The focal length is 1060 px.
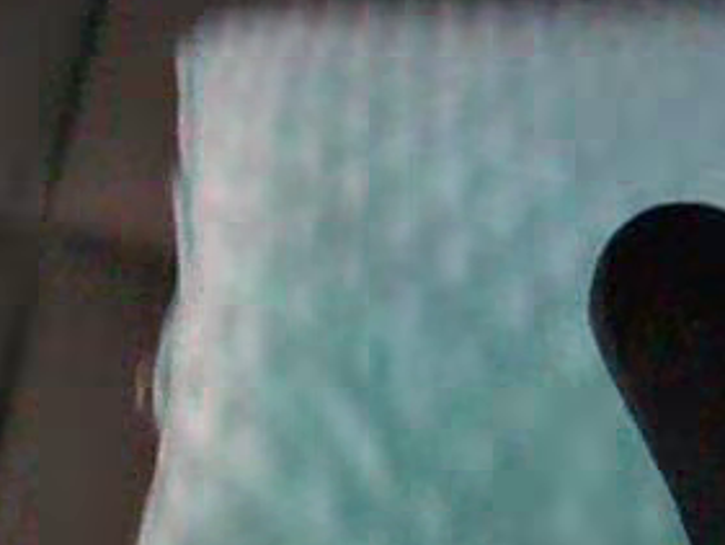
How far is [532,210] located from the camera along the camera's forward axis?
0.287 metres

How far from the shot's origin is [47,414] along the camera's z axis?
1.138ft

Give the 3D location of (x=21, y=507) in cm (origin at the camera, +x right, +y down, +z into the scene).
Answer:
(-11.1, 7.6, 33.3)

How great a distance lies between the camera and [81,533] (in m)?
0.329

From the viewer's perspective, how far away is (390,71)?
32.1 centimetres

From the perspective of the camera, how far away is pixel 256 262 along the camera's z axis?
0.942 feet

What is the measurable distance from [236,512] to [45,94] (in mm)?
220

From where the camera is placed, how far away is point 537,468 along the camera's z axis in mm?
262

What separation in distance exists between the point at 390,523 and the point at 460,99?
125mm

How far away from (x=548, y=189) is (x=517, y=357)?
0.049 m

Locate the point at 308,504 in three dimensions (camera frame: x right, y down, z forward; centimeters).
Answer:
(-1.4, 5.6, 26.1)

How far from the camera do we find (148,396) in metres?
0.348

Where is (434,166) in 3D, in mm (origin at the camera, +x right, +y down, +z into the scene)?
(19, -30, 296)

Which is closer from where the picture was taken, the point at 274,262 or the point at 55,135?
the point at 274,262

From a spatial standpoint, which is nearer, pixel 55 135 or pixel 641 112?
pixel 641 112

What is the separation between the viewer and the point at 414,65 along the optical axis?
0.321 m

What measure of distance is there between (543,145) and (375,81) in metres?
0.055

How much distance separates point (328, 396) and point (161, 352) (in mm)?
100

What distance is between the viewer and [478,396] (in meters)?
0.267

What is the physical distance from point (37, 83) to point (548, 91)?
0.701 ft

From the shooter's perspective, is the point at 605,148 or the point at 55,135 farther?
the point at 55,135
